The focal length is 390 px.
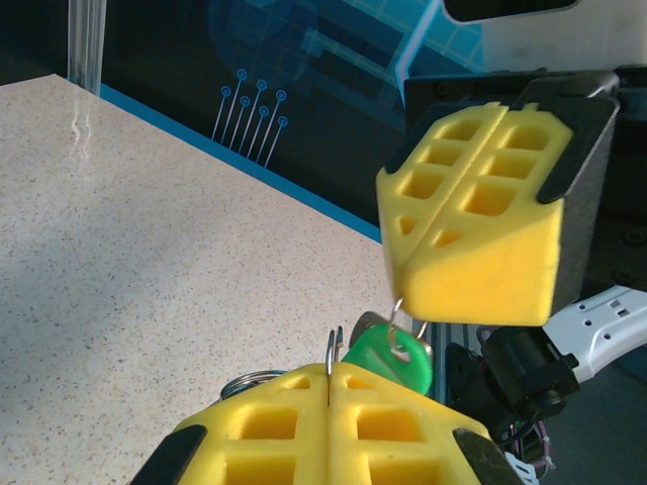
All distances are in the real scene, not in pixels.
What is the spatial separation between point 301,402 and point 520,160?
7.8cm

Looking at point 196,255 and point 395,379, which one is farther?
point 196,255

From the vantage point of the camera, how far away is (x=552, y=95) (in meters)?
0.108

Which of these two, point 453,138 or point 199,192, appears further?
point 199,192

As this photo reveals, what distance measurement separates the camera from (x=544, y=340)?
392 millimetres

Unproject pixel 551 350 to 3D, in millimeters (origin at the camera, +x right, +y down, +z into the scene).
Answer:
(225, 107, 385)

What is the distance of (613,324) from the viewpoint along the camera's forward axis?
0.365m

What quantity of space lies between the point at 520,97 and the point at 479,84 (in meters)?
0.024

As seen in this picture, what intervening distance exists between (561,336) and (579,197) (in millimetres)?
350

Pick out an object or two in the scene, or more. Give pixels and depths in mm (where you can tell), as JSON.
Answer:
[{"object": "green key", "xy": [389, 362], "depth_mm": 100}, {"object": "keyring", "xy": [333, 349]}, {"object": "silvery curl", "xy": [245, 382]}]

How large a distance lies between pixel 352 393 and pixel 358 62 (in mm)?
605

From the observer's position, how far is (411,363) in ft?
0.320

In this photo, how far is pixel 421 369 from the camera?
0.097m

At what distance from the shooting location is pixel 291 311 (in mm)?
486

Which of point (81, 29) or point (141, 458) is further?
point (81, 29)

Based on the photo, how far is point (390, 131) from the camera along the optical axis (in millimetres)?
640

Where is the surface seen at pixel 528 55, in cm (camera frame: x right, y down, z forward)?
(7.2, -6.6, 13.7)

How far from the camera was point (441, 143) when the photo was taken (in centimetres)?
11.4
